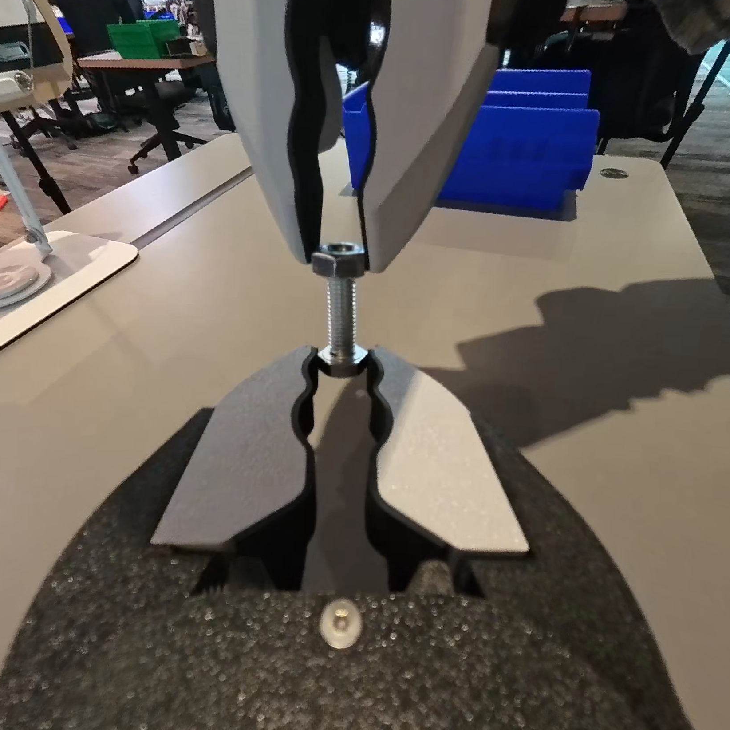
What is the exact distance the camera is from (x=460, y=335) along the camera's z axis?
0.984ft

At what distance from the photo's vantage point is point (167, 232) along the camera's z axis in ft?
1.44

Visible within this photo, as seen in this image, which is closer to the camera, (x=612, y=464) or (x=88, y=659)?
(x=88, y=659)

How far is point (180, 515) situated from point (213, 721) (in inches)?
1.32

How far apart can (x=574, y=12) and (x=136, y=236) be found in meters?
1.57

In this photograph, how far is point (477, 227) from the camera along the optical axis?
42.9 cm

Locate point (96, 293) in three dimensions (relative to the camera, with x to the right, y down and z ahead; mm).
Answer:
(-274, -73, 351)

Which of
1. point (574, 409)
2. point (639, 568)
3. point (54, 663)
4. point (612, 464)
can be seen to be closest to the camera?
point (54, 663)

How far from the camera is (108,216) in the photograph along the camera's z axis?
478 millimetres

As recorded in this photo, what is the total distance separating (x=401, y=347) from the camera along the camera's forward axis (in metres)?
0.29

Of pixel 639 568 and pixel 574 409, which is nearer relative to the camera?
pixel 639 568

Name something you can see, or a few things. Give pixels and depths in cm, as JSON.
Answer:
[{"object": "grey table", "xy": [565, 320], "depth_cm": 31.1}, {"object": "silver bolt", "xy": [341, 316], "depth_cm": 11.9}, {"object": "silver nut", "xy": [338, 266], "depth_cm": 10.7}]

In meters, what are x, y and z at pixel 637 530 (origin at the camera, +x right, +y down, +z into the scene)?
(0.141, 0.086, 0.192)

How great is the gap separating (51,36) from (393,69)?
43.6 cm

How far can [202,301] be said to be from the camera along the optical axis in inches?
13.35

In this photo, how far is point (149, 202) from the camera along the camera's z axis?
19.96 inches

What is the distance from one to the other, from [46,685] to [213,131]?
443.6 centimetres

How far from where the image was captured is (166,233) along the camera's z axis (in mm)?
437
